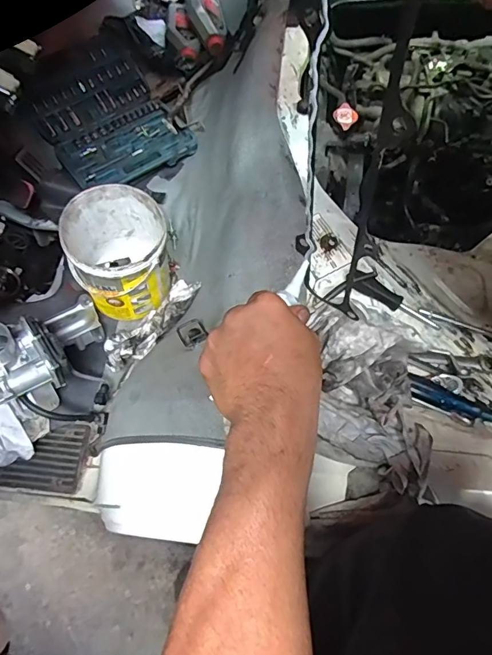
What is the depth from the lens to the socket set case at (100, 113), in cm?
105.0
